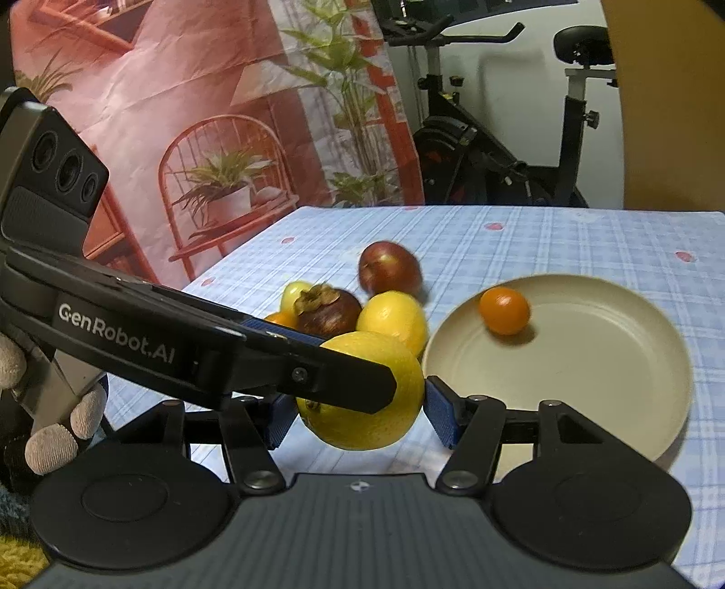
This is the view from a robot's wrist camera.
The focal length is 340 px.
- nearest pick (the surface at (251, 378), the surface at (199, 540)): The surface at (199, 540)
- depth reading for the surface at (538, 380): 20.2 centimeters
- the surface at (419, 106) z-depth: 127.0 centimeters
- closer: the surface at (170, 261) or the surface at (483, 168): The surface at (170, 261)
